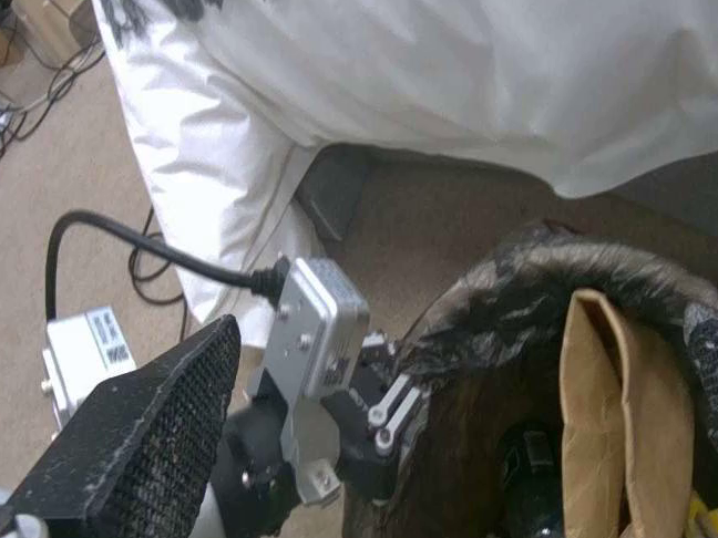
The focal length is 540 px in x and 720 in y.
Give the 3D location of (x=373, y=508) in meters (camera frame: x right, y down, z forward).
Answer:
(0.010, 0.116, 0.341)

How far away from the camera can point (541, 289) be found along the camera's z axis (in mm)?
342

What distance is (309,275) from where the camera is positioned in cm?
31.0

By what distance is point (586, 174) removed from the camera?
0.441 metres

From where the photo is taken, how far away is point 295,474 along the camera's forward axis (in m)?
0.318

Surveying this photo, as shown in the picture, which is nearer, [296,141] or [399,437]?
[399,437]

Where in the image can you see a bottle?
(539,515)

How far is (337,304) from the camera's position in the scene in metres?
0.298

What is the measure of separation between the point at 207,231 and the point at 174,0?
0.544 ft

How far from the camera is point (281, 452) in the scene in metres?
0.316

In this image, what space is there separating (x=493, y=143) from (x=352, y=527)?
302 millimetres

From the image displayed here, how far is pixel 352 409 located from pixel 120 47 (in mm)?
389

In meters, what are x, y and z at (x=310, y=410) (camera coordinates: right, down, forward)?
(-0.027, 0.061, 0.309)

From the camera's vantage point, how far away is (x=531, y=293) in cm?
34.8

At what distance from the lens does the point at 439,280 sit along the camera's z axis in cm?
79.7

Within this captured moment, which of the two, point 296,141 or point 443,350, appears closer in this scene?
point 443,350

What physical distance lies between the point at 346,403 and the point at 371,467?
3.2cm

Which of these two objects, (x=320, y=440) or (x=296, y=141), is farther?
(x=296, y=141)
